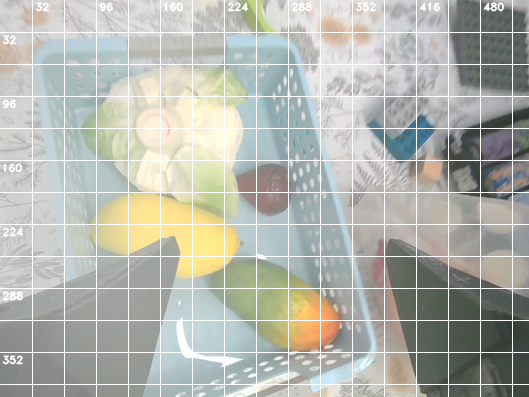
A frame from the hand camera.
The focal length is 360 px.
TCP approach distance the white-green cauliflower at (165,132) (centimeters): 13
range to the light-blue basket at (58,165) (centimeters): 24
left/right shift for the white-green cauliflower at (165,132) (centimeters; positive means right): -9
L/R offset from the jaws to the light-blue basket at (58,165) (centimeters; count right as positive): -15
